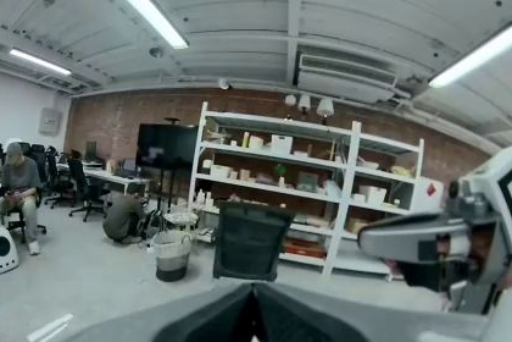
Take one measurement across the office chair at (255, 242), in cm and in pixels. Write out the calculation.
Physical size ~ 44.9 cm
Endpoints: (216, 237), (281, 246)
Size in the image = sqrt((281 - 216)**2 + (246 - 237)**2) = 66 px
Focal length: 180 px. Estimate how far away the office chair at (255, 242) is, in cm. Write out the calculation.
Depth = focal length * physical size / size in the image = 180 * 44.9 / 66 = 122.5 cm
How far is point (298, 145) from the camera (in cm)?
263.5
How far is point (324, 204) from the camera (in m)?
2.64
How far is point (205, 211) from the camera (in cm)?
279.7
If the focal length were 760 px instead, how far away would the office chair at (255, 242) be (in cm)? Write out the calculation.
Depth = focal length * physical size / size in the image = 760 * 44.9 / 66 = 517.0 cm
